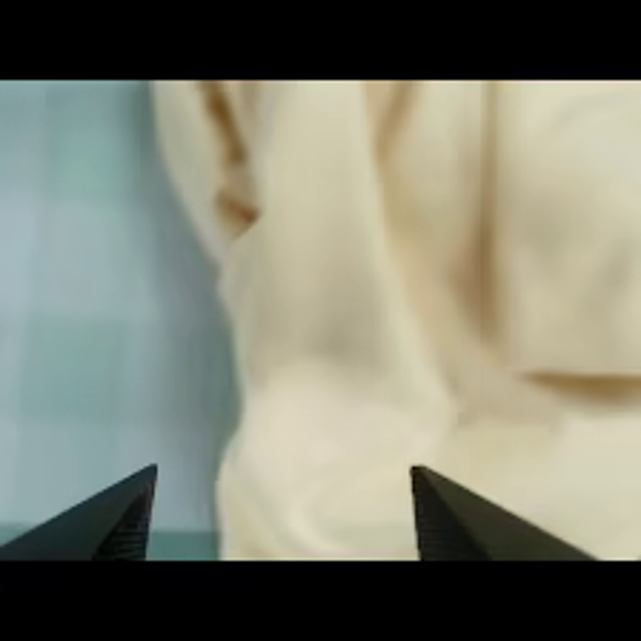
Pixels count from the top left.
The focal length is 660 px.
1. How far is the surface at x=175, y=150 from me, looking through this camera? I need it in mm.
257 mm.
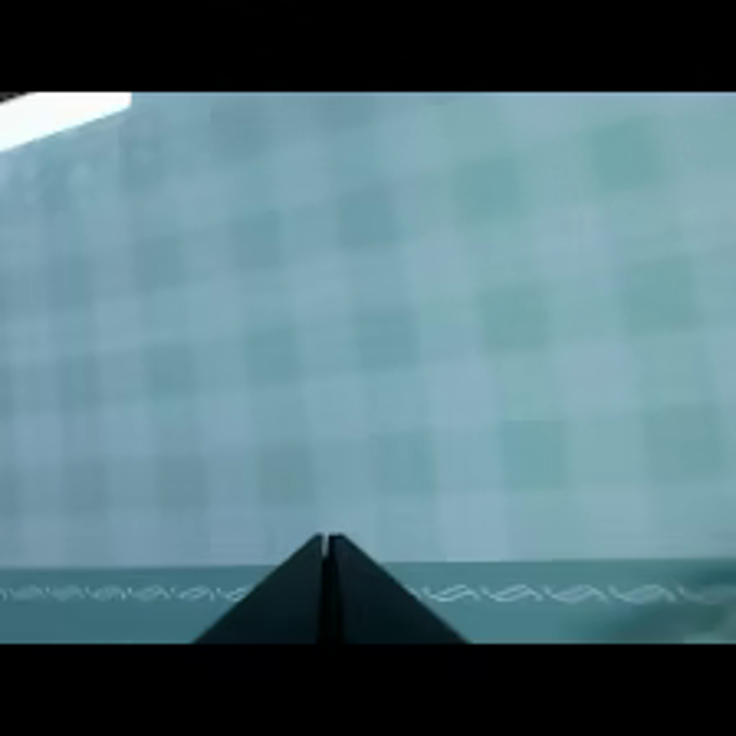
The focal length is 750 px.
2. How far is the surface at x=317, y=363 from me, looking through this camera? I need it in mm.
494 mm.
